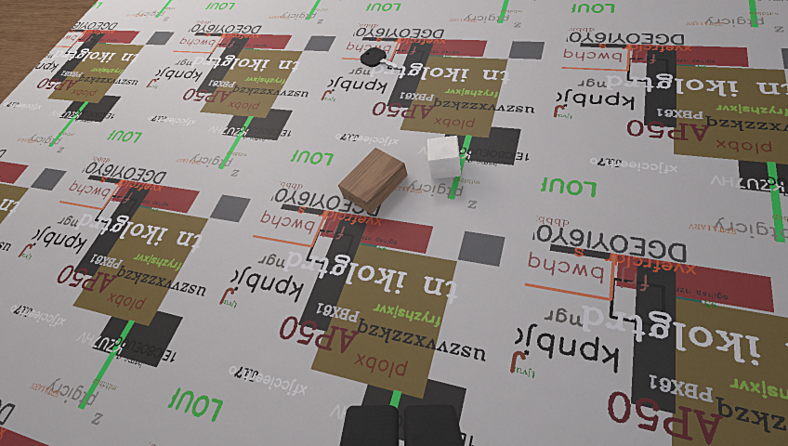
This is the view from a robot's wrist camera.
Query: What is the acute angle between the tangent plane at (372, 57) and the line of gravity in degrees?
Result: 89
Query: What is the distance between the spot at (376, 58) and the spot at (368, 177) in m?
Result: 0.19
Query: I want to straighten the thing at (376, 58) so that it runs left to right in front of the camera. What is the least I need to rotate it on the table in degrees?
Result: 42
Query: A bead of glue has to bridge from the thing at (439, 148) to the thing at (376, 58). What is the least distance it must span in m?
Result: 0.14
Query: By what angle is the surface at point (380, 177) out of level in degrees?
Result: 0
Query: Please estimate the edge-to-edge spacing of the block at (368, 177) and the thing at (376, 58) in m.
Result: 0.13
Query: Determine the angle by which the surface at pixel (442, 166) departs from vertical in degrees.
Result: 0
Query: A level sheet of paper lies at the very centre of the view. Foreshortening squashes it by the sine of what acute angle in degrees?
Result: 55
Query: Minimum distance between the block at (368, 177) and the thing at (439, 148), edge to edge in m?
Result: 0.02
